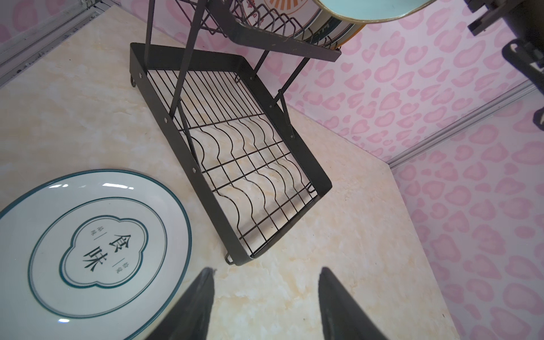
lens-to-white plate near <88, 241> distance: 9.2 inches.
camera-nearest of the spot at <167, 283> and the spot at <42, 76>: The spot at <167, 283>.
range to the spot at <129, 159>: 12.2 inches.
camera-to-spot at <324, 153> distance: 25.2 inches.
